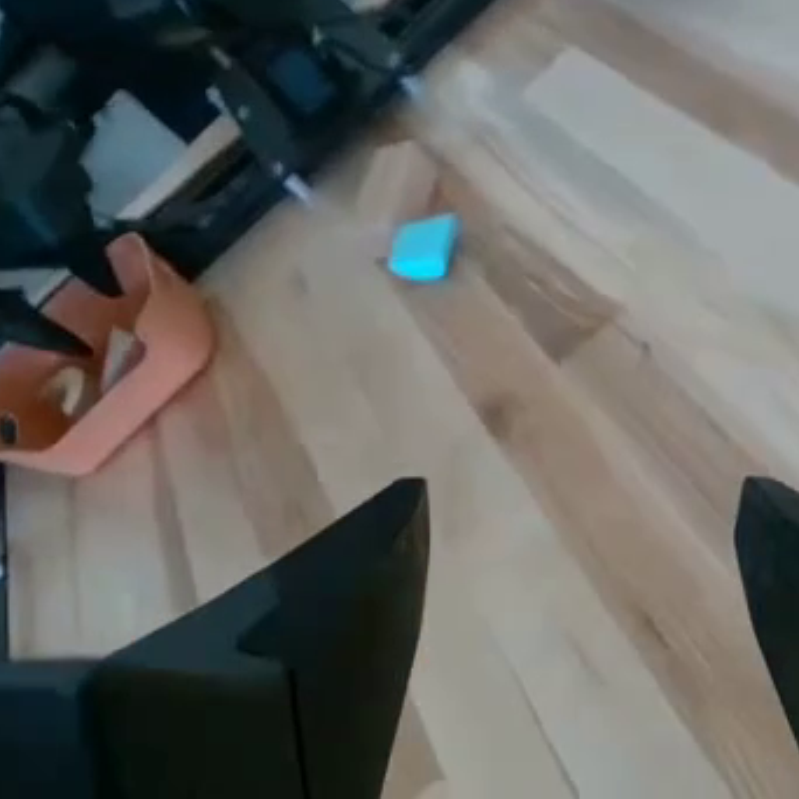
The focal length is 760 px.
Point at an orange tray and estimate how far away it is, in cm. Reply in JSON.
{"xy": [85, 379], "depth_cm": 50.0}
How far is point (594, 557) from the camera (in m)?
0.297
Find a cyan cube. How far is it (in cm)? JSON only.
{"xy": [424, 248], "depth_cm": 41.5}
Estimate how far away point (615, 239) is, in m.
0.370
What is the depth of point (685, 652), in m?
0.263
